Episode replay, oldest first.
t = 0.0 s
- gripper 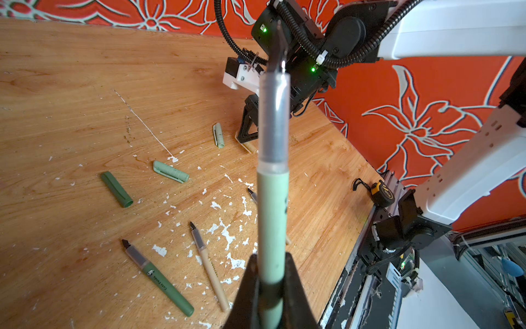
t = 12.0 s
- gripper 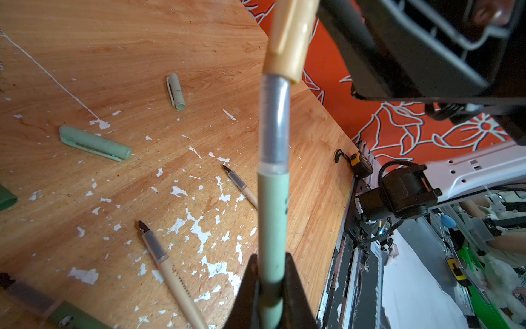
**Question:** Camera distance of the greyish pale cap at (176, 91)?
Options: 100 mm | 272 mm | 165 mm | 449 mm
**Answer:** 272 mm

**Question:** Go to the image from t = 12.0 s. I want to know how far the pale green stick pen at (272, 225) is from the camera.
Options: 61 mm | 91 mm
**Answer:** 61 mm

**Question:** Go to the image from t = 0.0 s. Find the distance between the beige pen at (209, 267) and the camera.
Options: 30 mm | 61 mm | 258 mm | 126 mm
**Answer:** 258 mm

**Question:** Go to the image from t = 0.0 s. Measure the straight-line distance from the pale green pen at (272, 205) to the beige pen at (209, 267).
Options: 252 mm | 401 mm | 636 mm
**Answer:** 252 mm

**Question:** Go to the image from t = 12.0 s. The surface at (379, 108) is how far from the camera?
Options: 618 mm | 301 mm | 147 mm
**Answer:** 618 mm

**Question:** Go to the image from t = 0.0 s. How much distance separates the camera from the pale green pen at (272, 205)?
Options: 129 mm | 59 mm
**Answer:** 59 mm

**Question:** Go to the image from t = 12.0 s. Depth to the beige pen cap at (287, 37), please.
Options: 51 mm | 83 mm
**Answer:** 51 mm

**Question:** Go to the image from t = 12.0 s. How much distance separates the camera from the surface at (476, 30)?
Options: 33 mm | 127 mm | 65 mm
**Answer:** 65 mm

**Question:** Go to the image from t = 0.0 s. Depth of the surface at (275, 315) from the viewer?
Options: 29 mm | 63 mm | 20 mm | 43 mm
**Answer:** 63 mm

